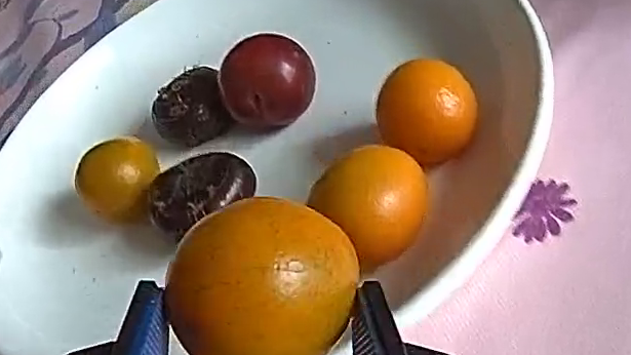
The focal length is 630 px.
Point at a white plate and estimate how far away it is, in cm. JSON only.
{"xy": [368, 3], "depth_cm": 30.3}
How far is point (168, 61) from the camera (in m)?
0.345
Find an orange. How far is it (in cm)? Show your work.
Pixel: (266, 276)
Endpoints: (173, 255), (345, 324)
Size in the image = √((345 - 173)² + (324 - 255)²) = 185 px
Real size ≈ 3.5 cm
Distance = focal length · real size / size in the image = 630 · 3.5 / 185 = 11.9 cm
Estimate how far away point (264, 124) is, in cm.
26.7
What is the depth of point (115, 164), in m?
0.252
